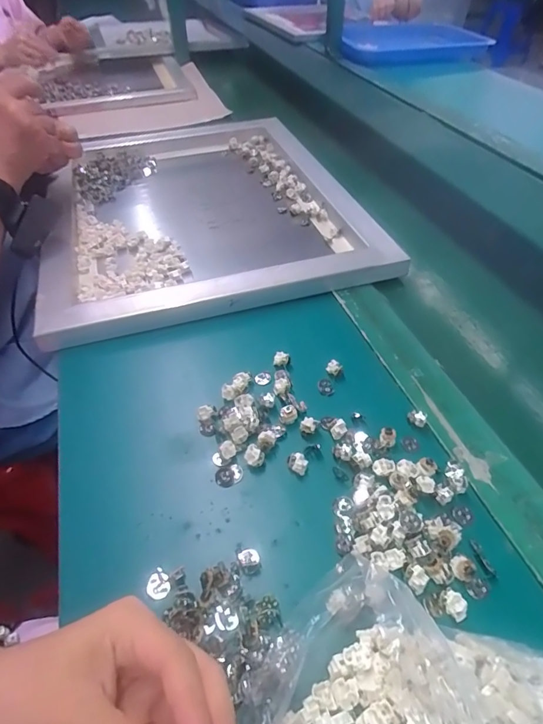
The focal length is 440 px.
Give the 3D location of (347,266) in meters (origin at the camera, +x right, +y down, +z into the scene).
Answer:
(0.089, -0.111, 0.519)

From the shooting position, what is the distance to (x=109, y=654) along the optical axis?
0.658 ft

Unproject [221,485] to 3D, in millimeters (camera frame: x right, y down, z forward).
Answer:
(-40, 98, 352)

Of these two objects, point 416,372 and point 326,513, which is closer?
point 326,513

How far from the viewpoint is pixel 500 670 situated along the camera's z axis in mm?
254

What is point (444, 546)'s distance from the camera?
0.31 m

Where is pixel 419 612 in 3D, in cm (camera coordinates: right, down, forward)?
(9.1, 15.4, 27.4)

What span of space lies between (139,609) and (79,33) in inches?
60.18

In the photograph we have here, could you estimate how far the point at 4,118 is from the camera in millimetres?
488

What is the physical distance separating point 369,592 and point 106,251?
503 millimetres

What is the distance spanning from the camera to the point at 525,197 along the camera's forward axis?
666 millimetres

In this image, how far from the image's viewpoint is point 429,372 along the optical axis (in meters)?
0.43

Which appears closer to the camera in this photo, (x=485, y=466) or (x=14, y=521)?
(x=485, y=466)

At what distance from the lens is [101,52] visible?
50.53 inches

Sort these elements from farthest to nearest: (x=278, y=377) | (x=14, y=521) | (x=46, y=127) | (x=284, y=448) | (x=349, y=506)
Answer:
(x=14, y=521)
(x=46, y=127)
(x=278, y=377)
(x=284, y=448)
(x=349, y=506)

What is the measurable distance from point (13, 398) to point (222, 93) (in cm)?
115.3

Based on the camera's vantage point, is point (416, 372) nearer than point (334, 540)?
No

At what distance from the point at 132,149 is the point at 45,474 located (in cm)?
57.0

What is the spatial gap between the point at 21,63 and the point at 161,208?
77.0 cm

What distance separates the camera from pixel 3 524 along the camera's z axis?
0.72m

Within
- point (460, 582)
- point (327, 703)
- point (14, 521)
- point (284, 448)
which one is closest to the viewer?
point (327, 703)

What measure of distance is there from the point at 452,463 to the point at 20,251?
0.51 metres

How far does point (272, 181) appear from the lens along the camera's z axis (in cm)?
70.3
